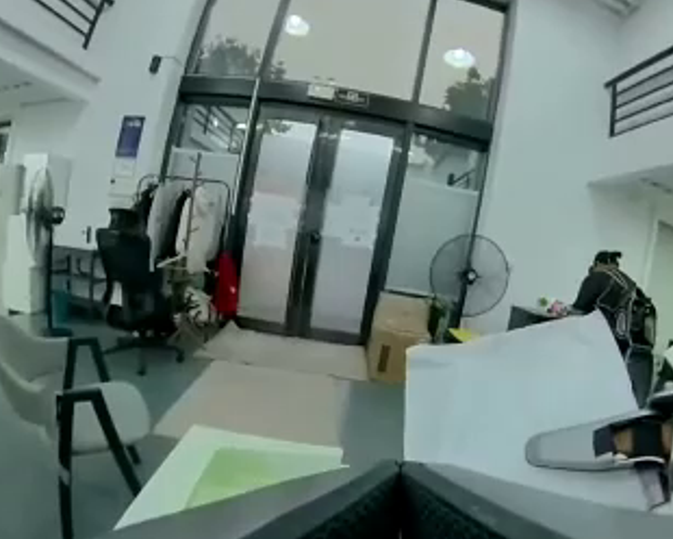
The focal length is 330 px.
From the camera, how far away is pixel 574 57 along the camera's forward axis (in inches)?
112.90

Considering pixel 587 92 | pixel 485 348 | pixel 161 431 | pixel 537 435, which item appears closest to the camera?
pixel 537 435

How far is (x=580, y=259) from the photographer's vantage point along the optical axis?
9.784ft

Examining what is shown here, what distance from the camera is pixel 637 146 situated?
91.34 inches

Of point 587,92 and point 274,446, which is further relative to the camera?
point 587,92

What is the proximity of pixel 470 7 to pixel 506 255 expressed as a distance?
308.5 cm

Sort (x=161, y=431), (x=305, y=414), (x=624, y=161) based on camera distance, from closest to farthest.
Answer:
(x=161, y=431) < (x=305, y=414) < (x=624, y=161)

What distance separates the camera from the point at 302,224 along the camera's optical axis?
11.319 ft

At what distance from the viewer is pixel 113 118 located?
10.259 ft

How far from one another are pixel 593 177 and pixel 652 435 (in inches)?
155.77

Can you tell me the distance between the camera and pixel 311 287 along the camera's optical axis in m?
3.482

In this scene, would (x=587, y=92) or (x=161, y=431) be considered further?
(x=587, y=92)

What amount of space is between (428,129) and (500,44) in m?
1.521

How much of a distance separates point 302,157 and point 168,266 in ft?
5.587

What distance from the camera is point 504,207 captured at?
3.041 m

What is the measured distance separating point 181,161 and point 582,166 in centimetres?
437.3

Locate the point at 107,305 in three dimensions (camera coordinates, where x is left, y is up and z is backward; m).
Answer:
(1.605, -0.214, -2.116)

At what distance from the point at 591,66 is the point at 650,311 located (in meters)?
3.142

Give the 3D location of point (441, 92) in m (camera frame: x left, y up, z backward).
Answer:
(-1.094, 1.985, -3.313)

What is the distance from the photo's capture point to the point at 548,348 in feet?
0.813

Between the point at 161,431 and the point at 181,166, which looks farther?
the point at 181,166

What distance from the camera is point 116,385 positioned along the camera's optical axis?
3.737 feet

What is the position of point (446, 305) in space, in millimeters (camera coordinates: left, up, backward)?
(-1176, -377, -3375)
